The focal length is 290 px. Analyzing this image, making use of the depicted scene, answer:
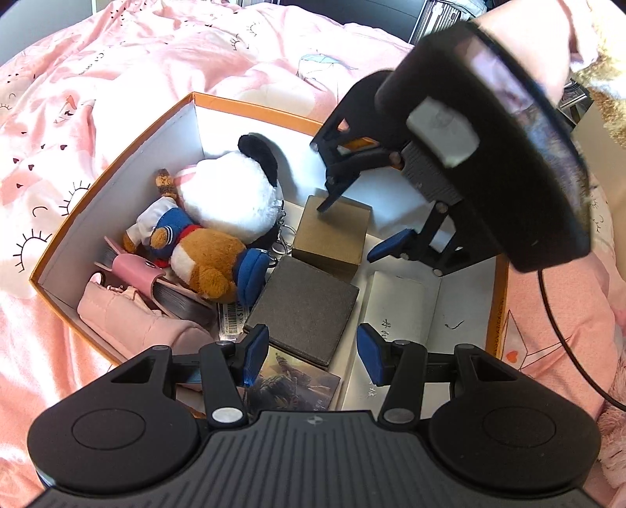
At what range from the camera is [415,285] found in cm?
24.9

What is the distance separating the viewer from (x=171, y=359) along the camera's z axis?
86mm

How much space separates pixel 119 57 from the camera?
40.4 cm

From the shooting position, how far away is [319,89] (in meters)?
0.30

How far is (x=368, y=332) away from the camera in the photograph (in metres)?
0.12

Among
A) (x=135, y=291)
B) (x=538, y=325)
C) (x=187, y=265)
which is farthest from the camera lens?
(x=538, y=325)

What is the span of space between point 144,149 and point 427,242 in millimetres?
219

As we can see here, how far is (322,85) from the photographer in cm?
30.4

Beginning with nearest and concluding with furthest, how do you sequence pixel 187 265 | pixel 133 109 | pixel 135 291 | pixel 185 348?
pixel 185 348, pixel 135 291, pixel 187 265, pixel 133 109

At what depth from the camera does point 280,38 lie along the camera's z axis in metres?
0.46

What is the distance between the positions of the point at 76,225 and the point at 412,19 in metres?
1.89

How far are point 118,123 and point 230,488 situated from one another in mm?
364

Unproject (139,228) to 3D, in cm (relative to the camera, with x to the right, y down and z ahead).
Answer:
(-13.4, -2.5, 19.6)

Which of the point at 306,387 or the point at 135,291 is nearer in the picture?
the point at 135,291

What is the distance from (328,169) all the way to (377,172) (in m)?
0.05

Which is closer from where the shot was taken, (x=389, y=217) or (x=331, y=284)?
(x=331, y=284)

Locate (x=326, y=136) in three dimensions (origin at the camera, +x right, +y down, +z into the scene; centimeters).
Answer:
(0.8, -8.0, 17.7)

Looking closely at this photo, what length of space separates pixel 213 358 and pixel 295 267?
0.14 metres

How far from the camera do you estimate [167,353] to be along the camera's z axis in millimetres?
86

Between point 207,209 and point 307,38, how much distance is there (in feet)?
1.39

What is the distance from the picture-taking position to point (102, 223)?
0.560 ft

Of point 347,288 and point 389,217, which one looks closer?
point 347,288

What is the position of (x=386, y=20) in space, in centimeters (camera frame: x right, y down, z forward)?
(43.6, -143.2, 125.6)
